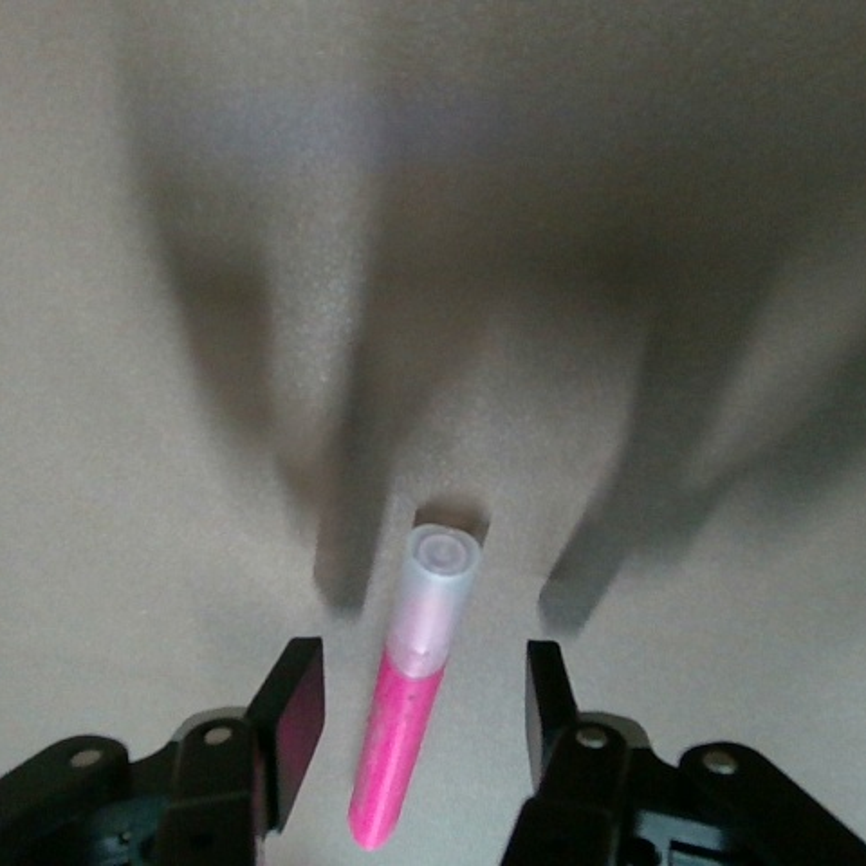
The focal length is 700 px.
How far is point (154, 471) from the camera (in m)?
0.143
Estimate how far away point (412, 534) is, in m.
0.143
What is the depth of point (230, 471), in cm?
14.1
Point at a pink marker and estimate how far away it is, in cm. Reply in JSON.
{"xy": [442, 560], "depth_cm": 13.9}
